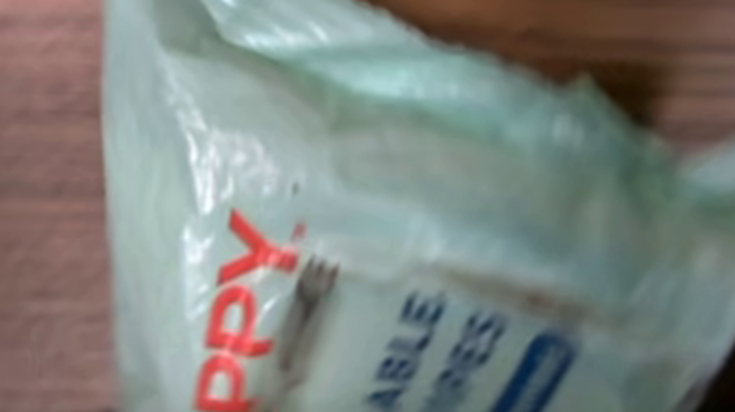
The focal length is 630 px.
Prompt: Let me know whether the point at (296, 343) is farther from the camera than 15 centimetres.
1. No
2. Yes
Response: 1

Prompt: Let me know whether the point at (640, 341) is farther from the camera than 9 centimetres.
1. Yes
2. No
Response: 2

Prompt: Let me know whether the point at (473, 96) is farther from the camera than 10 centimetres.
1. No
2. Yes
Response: 1

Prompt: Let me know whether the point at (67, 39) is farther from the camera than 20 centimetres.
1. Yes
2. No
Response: 2

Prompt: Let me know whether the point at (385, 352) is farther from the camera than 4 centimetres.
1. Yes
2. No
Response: 1

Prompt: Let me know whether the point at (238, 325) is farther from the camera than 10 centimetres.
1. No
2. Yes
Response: 1

